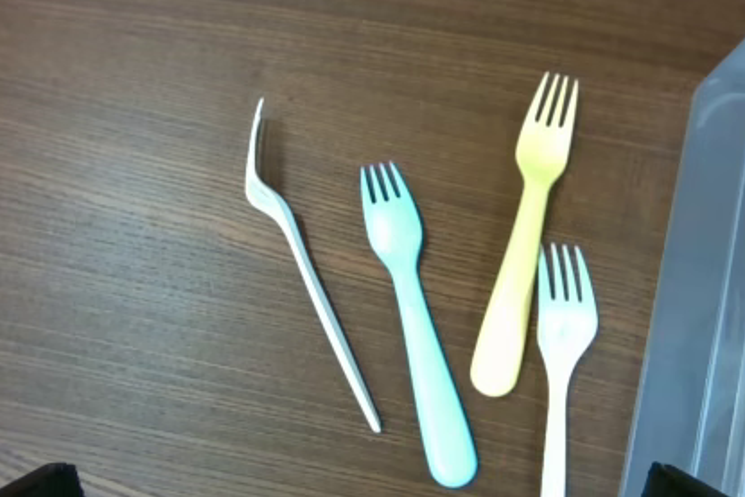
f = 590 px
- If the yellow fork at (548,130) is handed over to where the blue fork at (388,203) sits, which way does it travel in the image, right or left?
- Left.
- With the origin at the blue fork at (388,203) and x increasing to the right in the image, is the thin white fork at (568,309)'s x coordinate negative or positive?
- Positive.
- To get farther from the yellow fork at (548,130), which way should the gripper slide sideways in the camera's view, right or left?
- Left.
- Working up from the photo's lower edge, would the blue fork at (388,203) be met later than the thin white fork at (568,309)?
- Yes.
